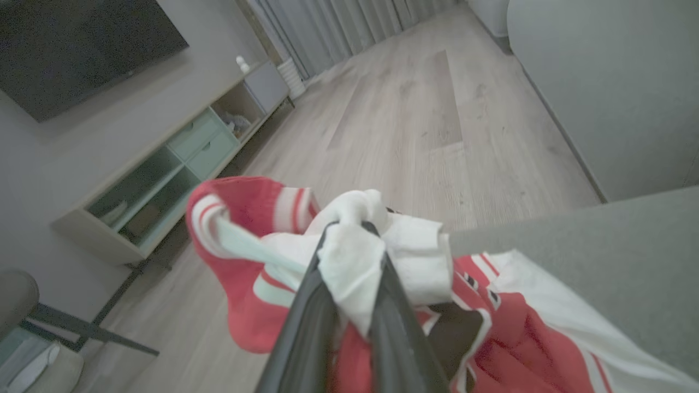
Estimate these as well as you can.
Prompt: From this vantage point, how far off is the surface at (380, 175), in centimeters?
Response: Around 111.3 cm

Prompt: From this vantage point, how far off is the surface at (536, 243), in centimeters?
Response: Around 24.2 cm

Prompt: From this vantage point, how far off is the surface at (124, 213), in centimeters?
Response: Around 135.9 cm

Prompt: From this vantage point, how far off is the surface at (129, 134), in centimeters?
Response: Around 163.5 cm

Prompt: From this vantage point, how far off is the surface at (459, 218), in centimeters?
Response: Around 77.0 cm

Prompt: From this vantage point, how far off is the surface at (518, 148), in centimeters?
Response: Around 85.3 cm

